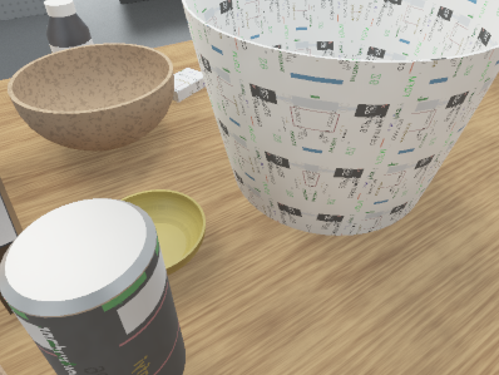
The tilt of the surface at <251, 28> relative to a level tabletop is 80°.
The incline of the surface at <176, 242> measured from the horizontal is 0°.
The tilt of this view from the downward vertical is 48°.
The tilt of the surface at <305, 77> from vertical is 7°.
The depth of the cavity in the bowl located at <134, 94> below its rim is 2.7 inches.
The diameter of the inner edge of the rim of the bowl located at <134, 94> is 5.8 inches.
